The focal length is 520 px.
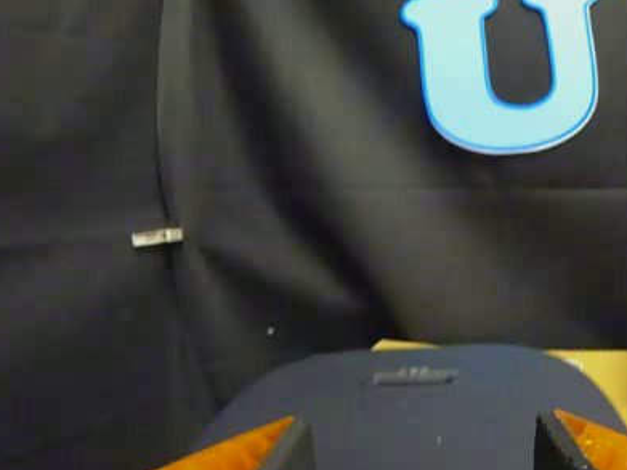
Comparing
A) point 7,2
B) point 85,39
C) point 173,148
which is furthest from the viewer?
point 173,148

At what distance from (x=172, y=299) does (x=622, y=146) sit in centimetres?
88.1

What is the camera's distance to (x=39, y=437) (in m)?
0.72

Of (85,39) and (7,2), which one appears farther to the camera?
(85,39)

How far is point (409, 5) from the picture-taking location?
0.78 meters

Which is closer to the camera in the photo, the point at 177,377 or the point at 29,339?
the point at 29,339

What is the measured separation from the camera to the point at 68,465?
0.76 meters

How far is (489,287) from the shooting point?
0.81 meters

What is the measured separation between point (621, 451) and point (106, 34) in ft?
3.28

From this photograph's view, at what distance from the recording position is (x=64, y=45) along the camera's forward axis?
0.77 metres

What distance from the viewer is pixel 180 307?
1018 mm

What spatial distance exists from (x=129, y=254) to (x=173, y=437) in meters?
0.43

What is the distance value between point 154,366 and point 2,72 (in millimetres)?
655

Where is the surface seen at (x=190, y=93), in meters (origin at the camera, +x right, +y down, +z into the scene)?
(-0.256, -0.309, 0.970)

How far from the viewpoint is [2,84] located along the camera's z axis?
0.68 meters

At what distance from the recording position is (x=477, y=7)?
0.73 m

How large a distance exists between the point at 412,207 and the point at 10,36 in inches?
30.03

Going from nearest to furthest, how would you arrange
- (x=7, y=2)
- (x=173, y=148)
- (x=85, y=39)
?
(x=7, y=2) → (x=85, y=39) → (x=173, y=148)

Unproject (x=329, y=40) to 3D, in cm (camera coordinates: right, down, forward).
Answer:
(1.8, -39.2, 85.9)

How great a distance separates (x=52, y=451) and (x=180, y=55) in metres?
0.87

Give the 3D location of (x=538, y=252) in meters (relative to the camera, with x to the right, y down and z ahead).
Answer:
(0.357, 0.038, 0.765)

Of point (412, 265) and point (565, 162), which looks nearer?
point (565, 162)

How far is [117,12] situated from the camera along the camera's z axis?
85.4cm
